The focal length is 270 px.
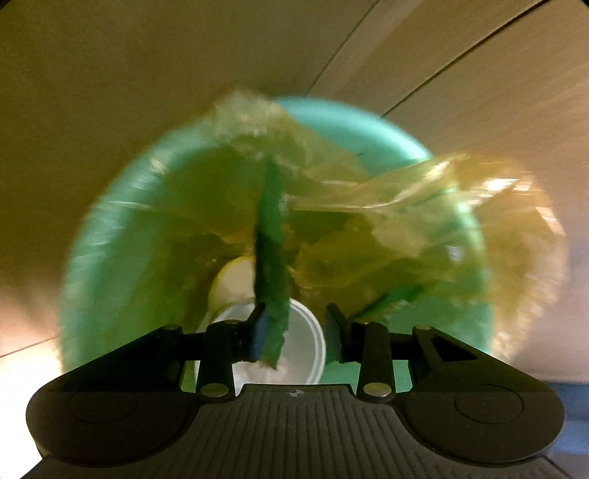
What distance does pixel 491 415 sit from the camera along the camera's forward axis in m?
0.042

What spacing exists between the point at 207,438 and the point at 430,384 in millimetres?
56

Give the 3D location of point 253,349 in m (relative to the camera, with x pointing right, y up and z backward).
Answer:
(-0.016, -0.040, -0.101)

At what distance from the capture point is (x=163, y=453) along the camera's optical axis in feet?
0.124

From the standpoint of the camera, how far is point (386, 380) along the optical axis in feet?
0.210

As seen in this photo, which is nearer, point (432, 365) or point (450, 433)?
point (450, 433)

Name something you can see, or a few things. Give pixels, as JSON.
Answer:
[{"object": "thin yellowish bag", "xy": [423, 221]}, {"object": "green strip", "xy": [271, 258]}]

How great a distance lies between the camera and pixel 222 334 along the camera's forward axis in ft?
0.297

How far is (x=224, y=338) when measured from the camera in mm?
88

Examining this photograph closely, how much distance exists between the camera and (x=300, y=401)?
5.7 centimetres

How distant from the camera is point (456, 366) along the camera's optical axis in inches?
2.52

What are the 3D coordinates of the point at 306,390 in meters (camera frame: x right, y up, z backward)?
(0.003, -0.036, -0.062)

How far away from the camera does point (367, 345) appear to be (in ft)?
0.279

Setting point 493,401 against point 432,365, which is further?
point 432,365

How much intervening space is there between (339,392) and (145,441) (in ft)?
0.153
